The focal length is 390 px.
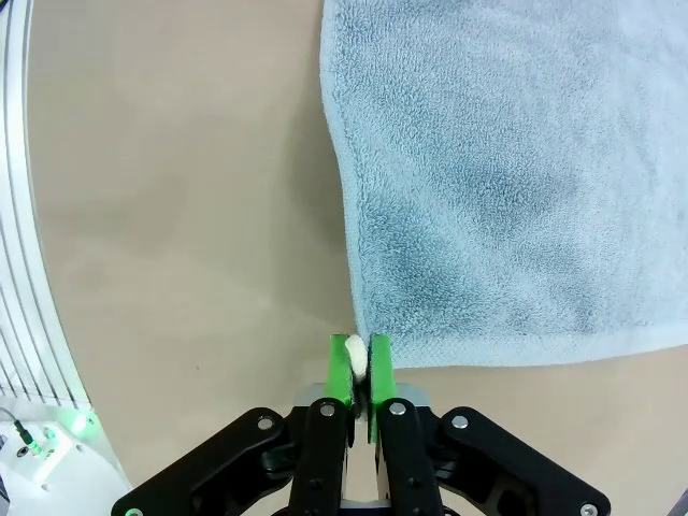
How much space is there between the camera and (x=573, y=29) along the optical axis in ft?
0.448

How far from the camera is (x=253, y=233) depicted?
0.545 ft

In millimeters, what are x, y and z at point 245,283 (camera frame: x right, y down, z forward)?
(-46, 7, 174)

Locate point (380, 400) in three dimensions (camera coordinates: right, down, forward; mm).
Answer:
(10, 41, 116)

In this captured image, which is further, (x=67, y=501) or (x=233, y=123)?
(x=67, y=501)

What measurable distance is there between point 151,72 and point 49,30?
0.240ft

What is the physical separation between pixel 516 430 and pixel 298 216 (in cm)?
18.3

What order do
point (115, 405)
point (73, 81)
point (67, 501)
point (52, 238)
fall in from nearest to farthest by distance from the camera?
point (73, 81) < point (52, 238) < point (115, 405) < point (67, 501)

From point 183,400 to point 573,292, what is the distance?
0.721ft

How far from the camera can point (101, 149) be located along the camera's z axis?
0.150m

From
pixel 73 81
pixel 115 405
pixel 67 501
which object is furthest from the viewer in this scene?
pixel 67 501

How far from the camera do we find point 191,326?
0.180 metres

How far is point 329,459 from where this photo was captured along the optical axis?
8.9 centimetres

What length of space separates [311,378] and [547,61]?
192 millimetres

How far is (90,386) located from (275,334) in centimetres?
12.7

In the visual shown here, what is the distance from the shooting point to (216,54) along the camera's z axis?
0.140 metres

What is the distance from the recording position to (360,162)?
0.158m

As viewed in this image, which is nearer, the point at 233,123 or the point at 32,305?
the point at 233,123

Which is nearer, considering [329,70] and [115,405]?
[329,70]

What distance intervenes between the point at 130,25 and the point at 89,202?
8.6cm

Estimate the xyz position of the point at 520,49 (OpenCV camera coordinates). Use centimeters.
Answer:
(7.8, -9.7, 14.2)

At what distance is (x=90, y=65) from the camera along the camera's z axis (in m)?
0.135

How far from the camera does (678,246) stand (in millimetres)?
174
